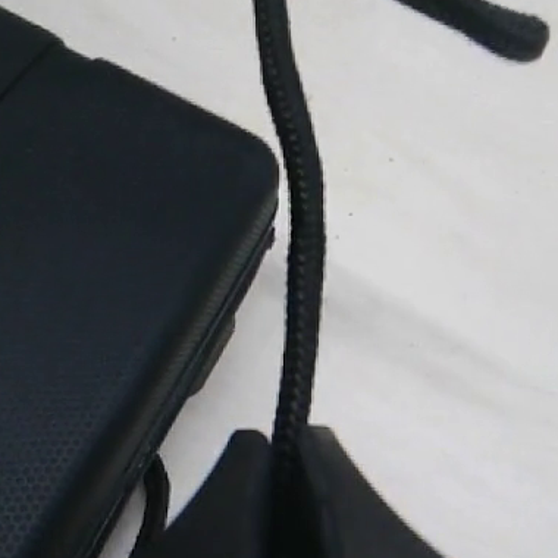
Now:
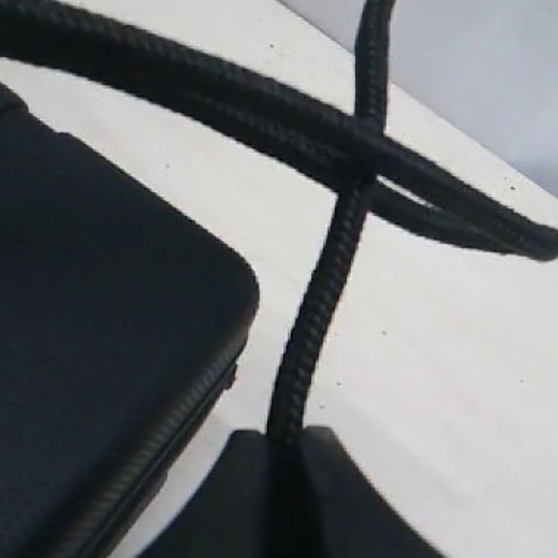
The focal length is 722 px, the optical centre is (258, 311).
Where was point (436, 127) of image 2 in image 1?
out of view
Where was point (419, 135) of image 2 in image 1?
out of view
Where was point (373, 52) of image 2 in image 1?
out of view
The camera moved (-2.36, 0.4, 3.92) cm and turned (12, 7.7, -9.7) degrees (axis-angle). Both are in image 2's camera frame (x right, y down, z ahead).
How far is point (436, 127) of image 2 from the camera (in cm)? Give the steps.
Same point in image 1: out of view, so can't triangulate
Depth ~ 38.2 cm
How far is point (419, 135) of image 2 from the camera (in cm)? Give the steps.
Same point in image 1: out of view, so can't triangulate
Depth ~ 36.9 cm
